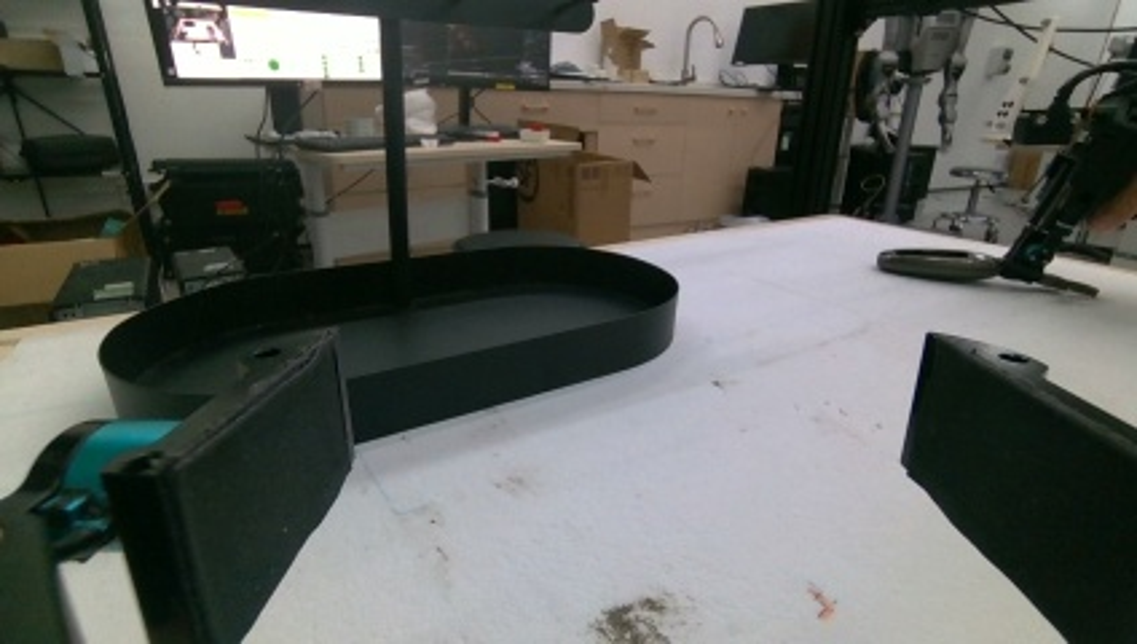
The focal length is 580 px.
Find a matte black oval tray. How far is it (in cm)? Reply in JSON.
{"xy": [524, 320], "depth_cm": 37.5}
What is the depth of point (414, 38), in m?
1.705
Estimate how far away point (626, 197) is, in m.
2.477
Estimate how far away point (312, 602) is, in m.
0.163
